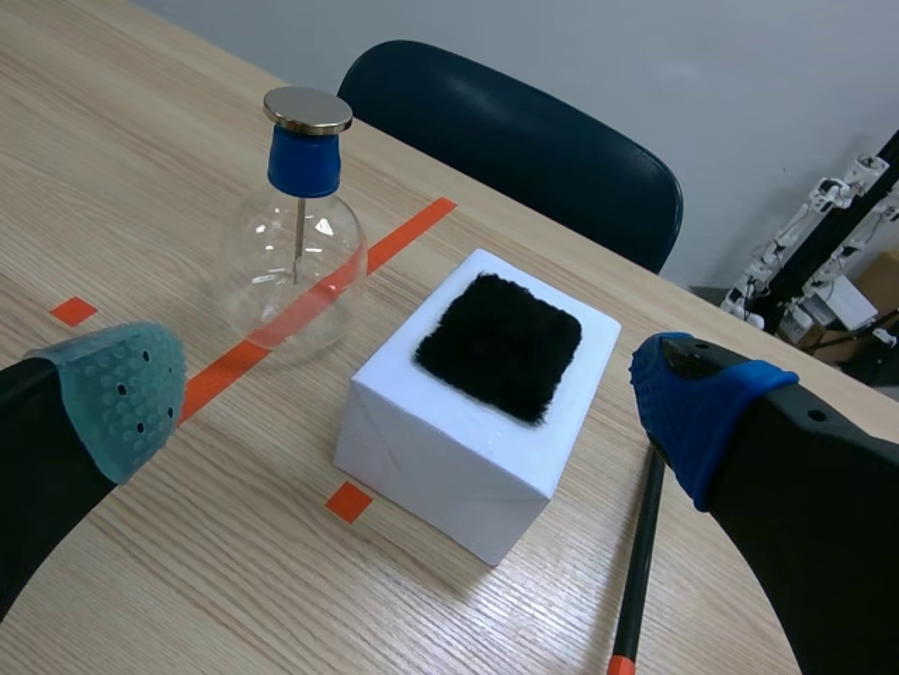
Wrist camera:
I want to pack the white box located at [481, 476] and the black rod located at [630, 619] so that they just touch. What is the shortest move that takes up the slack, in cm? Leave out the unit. 6.1
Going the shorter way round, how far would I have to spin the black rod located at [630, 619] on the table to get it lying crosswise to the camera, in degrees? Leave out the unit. 64
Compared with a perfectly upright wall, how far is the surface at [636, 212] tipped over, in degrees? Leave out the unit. 35
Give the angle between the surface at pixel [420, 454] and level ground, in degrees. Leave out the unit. 88
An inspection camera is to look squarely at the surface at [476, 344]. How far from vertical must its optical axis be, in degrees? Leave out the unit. 6
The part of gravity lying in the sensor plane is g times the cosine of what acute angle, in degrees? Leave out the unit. 43
